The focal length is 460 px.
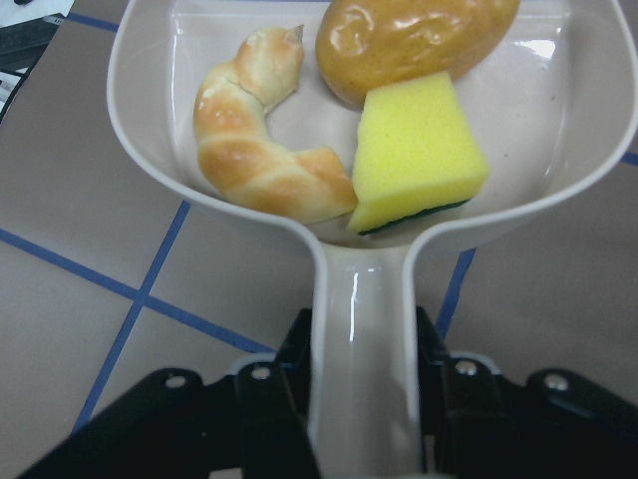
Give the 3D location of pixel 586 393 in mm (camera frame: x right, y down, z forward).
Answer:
(56, 33, 97)

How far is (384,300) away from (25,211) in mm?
430

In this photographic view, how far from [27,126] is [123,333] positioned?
0.257 m

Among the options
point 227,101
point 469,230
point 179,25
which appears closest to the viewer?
point 469,230

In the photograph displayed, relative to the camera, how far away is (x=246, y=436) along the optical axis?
0.084m

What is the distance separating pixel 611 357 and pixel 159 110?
0.337 meters

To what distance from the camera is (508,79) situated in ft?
0.680

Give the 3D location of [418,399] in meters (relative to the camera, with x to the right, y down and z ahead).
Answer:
(0.025, 0.042, 0.121)

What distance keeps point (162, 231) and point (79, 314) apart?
0.100 m

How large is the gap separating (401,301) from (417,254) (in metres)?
0.015

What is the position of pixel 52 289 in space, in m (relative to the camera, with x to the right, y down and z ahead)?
(-0.240, 0.046, 0.408)

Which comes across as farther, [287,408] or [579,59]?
[579,59]

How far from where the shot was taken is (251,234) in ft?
0.528

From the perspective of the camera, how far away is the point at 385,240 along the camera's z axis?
7.58 inches

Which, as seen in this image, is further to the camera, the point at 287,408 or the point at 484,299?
the point at 484,299

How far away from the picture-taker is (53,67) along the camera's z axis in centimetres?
49.7

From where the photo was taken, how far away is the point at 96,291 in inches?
15.76

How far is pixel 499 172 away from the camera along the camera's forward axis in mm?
196

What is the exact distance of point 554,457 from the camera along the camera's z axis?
9.7cm

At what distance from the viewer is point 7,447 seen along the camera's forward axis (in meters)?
0.368

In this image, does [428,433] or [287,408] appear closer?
[287,408]

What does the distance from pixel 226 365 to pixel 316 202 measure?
233 mm

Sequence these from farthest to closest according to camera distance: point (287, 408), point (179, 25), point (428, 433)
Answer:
1. point (179, 25)
2. point (428, 433)
3. point (287, 408)
